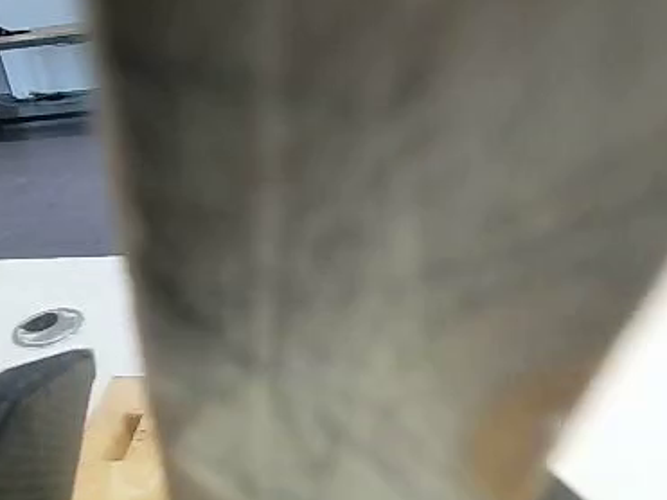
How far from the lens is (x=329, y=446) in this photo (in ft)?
0.17

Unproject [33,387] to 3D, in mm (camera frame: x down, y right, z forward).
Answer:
(19, -41, 68)

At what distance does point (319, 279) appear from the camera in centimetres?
4.7

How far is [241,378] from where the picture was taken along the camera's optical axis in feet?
0.17

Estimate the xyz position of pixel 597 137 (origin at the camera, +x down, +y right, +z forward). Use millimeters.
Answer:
(-8, 19, 44)

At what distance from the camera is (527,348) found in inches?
1.93

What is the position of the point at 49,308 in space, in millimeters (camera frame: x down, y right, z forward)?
(40, -198, 355)

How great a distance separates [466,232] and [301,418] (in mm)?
22

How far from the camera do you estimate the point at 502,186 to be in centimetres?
4.5

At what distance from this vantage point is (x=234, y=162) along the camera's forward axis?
44mm

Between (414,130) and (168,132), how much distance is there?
19 millimetres

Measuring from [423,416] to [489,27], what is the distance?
0.03 m

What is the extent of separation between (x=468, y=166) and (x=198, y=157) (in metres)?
0.02

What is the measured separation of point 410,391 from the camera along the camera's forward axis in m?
0.05

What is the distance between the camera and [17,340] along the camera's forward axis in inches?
12.75

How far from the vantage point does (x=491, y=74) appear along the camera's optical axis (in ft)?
0.14
